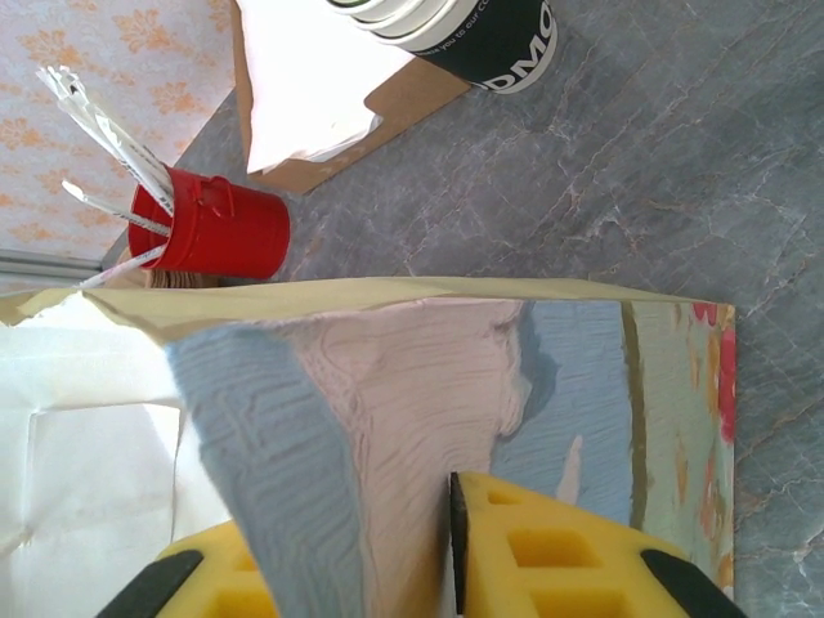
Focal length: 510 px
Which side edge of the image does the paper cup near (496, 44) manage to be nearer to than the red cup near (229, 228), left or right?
right

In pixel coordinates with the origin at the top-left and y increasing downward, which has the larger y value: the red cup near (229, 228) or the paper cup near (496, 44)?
the red cup

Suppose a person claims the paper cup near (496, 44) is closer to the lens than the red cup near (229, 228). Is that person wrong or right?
right

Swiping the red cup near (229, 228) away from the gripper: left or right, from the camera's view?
left

